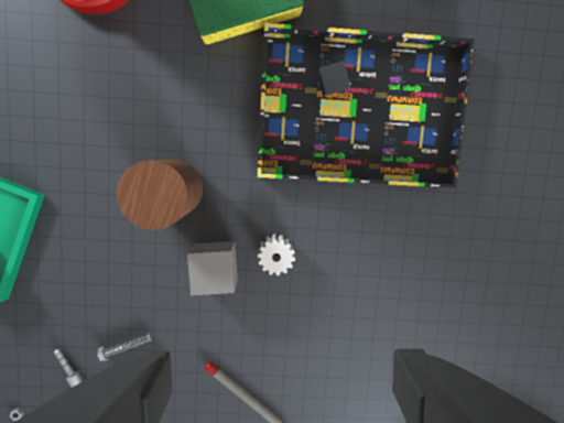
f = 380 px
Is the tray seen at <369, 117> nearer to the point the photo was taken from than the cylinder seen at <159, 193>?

No.

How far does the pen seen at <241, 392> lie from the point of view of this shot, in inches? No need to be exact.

Approx. 15 inches.

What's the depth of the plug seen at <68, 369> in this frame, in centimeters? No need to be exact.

Approx. 37 centimeters.

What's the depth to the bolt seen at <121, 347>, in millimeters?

Approx. 370 millimeters.

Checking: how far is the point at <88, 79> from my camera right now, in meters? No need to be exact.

Approx. 0.34 meters.

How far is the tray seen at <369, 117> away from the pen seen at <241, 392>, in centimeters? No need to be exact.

Approx. 30 centimeters.

